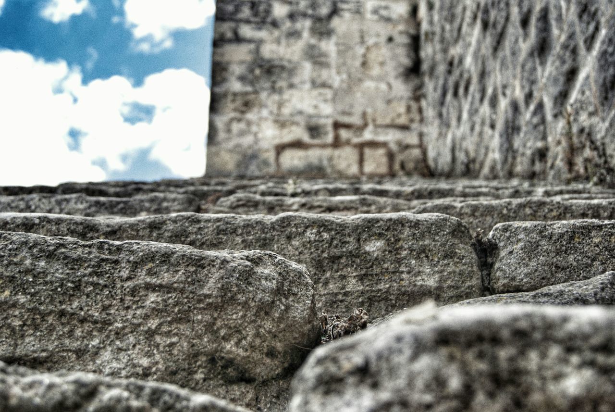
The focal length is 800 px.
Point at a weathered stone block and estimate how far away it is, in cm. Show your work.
Pixel: (306, 204)
Opposite edges: (206, 207), (413, 204)
Size in the image = sqrt((413 - 206)^2 + (207 - 204)^2) = 207 px
True size ≈ 49.1 cm
Distance from the camera = focal length * true size / size in the image = 800 * 49.1 / 207 = 189.8 cm
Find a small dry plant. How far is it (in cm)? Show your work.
Pixel: (342, 325)
Opposite edges: (320, 330), (368, 317)
Size in the image = sqrt((368 - 320)^2 + (330 - 317)^2) = 50 px
True size ≈ 7.8 cm
Distance from the camera = focal length * true size / size in the image = 800 * 7.8 / 50 = 124.8 cm
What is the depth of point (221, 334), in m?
1.177
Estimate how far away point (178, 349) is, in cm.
116.2
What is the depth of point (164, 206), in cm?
194.9
